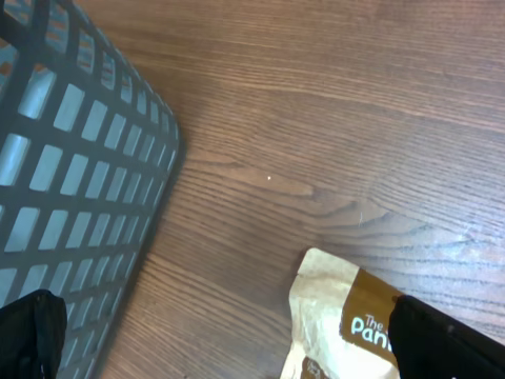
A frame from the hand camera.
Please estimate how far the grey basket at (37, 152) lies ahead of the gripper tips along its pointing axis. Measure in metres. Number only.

0.099

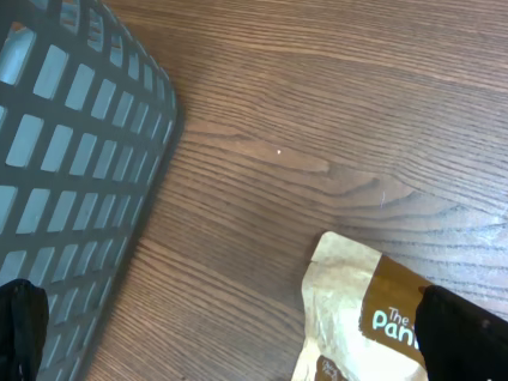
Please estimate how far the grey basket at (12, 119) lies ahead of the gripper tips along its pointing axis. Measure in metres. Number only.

0.098

